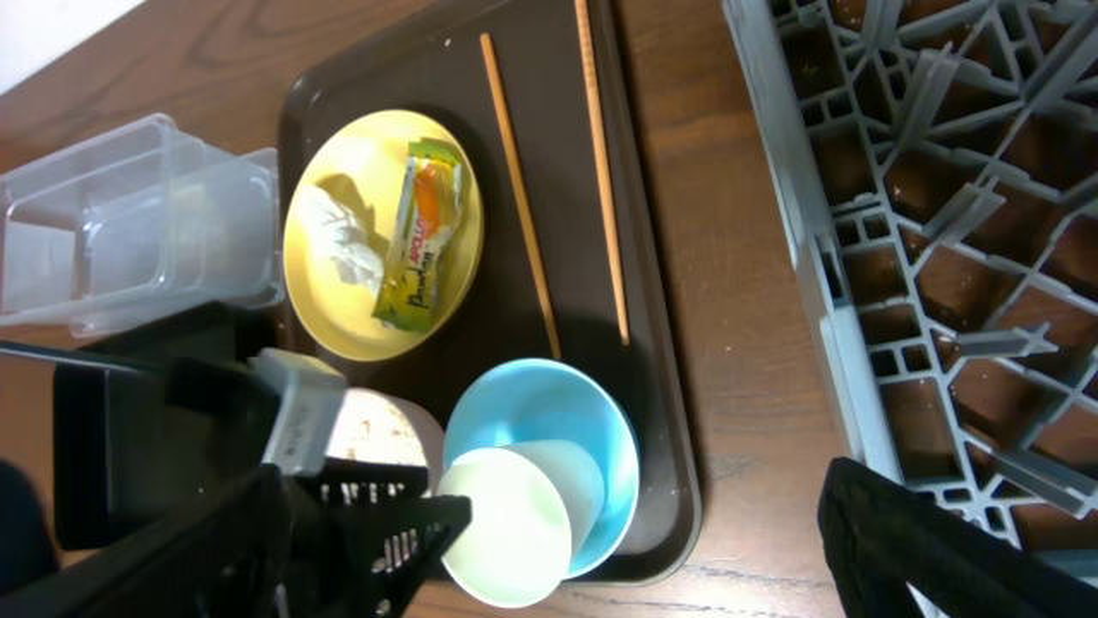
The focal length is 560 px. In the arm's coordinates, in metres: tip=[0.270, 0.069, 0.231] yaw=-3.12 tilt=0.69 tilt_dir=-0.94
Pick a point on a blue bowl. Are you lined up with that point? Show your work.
Blue bowl: pixel (532, 400)
Spot straight below the gripper: (732, 417)
Gap right in the picture ≈ -0.109 m
Gap up in the picture ≈ 0.008 m
Picture right, in the arm's axes = (cos(yaw), sin(yaw)) = (cos(-3.12), sin(-3.12)) = (-1.000, -0.022)
Picture up, in the arm's axes = (-sin(yaw), cos(yaw)) = (0.022, -1.000)
Move = gap right * picture right + gap up * picture up = -0.109 * (-1.000, -0.022) + 0.008 * (0.022, -1.000) = (0.109, -0.006) m
Target = tip + move = (0.270, 0.069) + (0.109, -0.006) = (0.379, 0.063) m
Length of the move = sqrt(0.109^2 + (-0.006)^2) = 0.109 m
Lined up (within 0.02 m)? 0.109 >= 0.02, so no
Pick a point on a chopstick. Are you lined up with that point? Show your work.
Chopstick: pixel (486, 40)
Spot straight below the gripper: (732, 417)
Gap right in the picture ≈ -0.155 m
Gap up in the picture ≈ 0.259 m
Picture right, in the arm's axes = (cos(yaw), sin(yaw)) = (cos(-3.12), sin(-3.12)) = (-1.000, -0.022)
Picture up, in the arm's axes = (-sin(yaw), cos(yaw)) = (0.022, -1.000)
Move = gap right * picture right + gap up * picture up = -0.155 * (-1.000, -0.022) + 0.259 * (0.022, -1.000) = (0.161, -0.256) m
Target = tip + move = (0.270, 0.069) + (0.161, -0.256) = (0.431, -0.187) m
Length of the move = sqrt(0.161^2 + (-0.256)^2) = 0.302 m
Lined up (within 0.02 m)? 0.302 >= 0.02, so no
